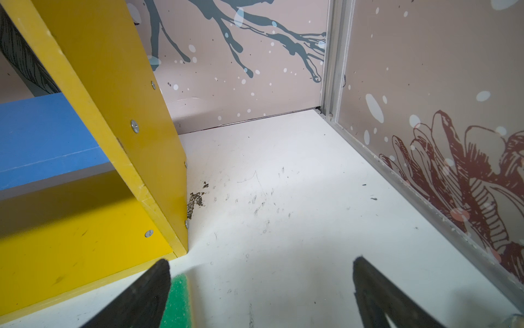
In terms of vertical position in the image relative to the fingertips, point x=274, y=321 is further down.
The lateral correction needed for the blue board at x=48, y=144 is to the left.
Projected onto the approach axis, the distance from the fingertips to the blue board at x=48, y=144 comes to 67 mm.
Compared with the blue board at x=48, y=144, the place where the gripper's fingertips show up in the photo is lower.
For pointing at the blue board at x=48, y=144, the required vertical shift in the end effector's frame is up.
